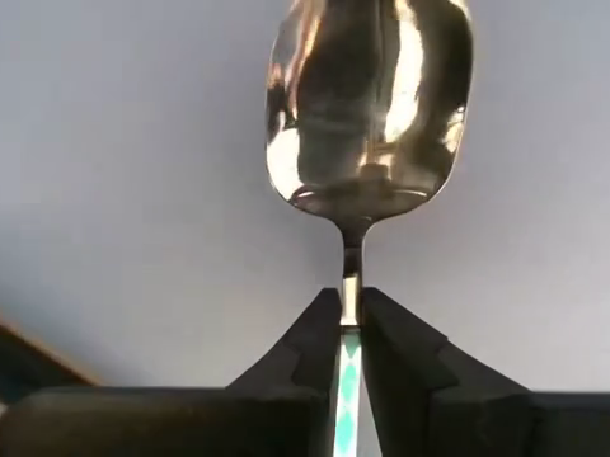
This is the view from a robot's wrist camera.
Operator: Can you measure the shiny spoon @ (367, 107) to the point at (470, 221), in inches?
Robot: 1.4 in
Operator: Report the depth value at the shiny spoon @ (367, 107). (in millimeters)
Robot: 90 mm
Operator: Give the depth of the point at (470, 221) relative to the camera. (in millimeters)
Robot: 97 mm
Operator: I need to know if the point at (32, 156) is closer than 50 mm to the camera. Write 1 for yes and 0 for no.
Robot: 0
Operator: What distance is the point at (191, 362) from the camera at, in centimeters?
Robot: 12.4 cm
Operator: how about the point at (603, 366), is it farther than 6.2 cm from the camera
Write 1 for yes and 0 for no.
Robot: 1
